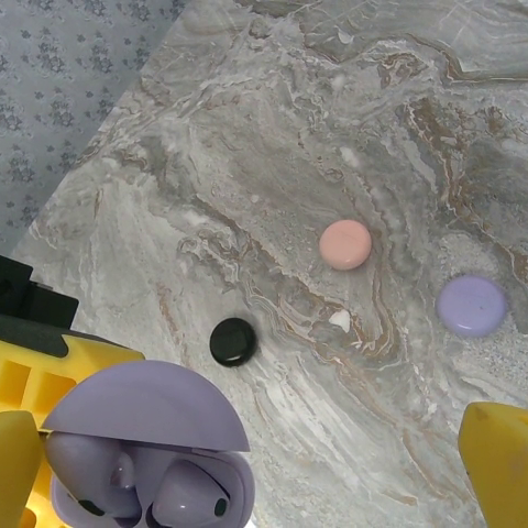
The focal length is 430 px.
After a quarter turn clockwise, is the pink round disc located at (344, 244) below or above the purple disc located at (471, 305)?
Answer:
Above
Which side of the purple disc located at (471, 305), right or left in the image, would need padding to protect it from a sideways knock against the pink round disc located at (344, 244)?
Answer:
Left
